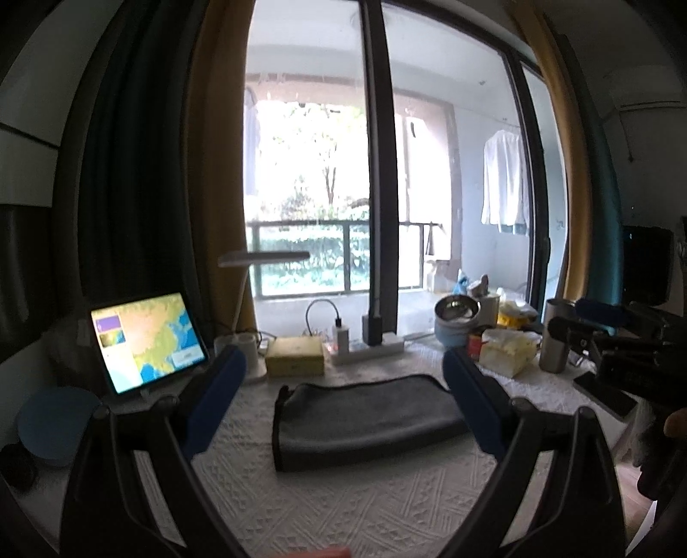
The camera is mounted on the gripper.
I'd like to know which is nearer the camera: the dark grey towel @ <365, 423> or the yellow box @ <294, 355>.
dark grey towel

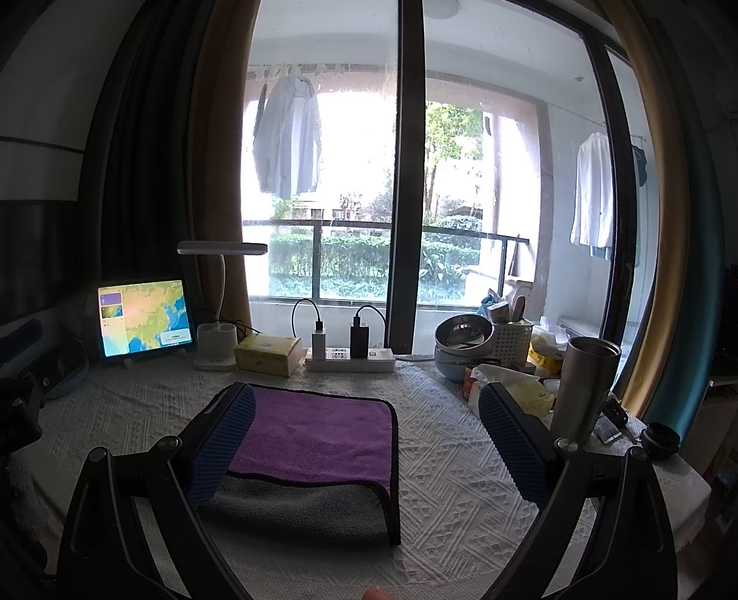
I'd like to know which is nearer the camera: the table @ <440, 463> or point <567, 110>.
table @ <440, 463>

